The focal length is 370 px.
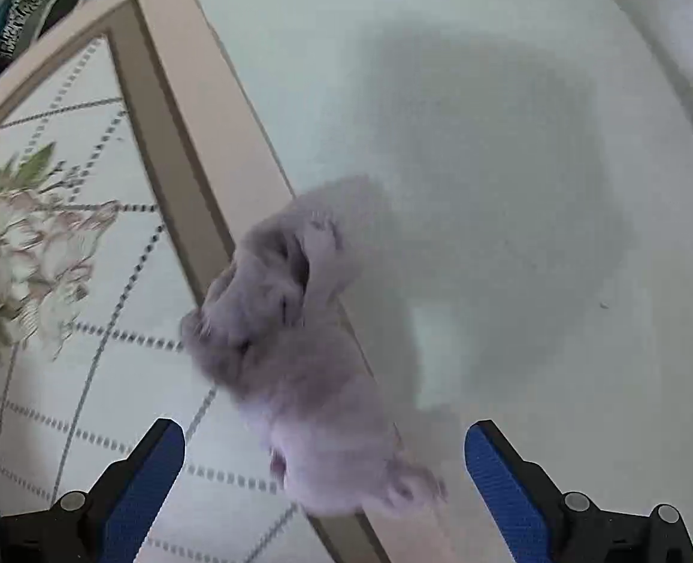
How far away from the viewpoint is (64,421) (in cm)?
13.5

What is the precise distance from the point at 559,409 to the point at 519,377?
0.03 meters

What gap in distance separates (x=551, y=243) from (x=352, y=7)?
13.8 centimetres

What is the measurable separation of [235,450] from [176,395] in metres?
0.03

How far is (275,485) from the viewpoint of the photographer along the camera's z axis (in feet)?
0.44

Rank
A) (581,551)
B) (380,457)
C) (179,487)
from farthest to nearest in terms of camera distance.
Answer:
(179,487) > (380,457) > (581,551)

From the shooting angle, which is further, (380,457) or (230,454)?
(230,454)

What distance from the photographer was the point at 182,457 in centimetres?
10.1

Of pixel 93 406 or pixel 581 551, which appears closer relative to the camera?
pixel 581 551

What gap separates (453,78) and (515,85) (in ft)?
0.10

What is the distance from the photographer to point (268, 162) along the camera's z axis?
0.449ft

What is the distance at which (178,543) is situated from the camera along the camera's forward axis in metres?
0.13

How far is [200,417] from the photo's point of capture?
13.5 cm

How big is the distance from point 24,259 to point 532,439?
26.1 centimetres

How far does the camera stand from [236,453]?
0.14 metres

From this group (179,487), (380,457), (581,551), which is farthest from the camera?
(179,487)

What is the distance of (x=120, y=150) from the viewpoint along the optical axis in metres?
0.14

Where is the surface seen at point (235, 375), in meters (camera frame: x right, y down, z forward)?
(-0.033, 0.028, 0.104)

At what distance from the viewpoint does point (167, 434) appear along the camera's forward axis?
0.305 ft

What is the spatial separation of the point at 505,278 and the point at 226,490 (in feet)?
0.48

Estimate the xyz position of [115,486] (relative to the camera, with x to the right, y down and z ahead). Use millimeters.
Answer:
(-55, 47, 65)

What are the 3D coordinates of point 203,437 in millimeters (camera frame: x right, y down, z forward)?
(-59, 64, 135)

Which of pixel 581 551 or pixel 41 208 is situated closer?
pixel 581 551
